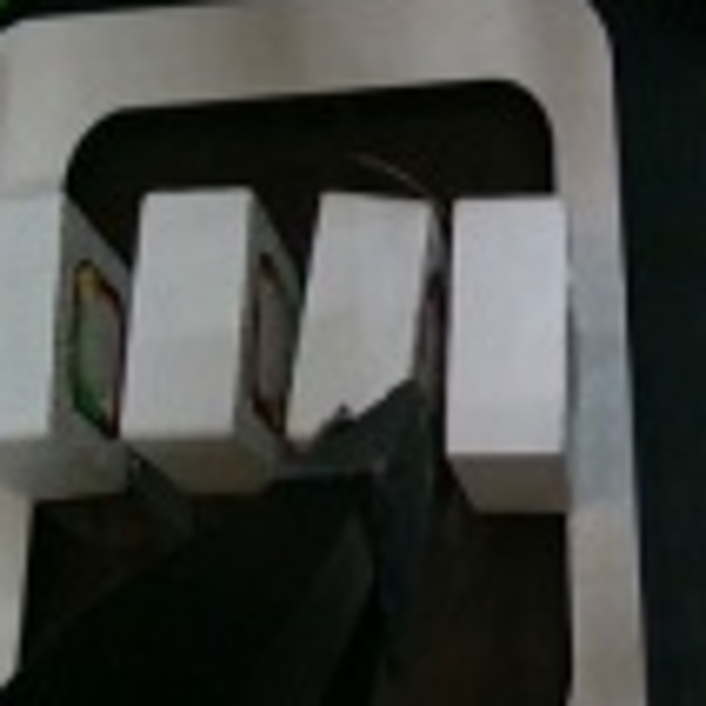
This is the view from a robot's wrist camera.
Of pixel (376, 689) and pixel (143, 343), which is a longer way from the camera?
pixel (143, 343)
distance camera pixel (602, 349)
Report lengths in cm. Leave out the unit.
21.0
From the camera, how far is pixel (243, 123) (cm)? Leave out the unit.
24.9
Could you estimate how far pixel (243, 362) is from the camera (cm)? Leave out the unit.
19.3
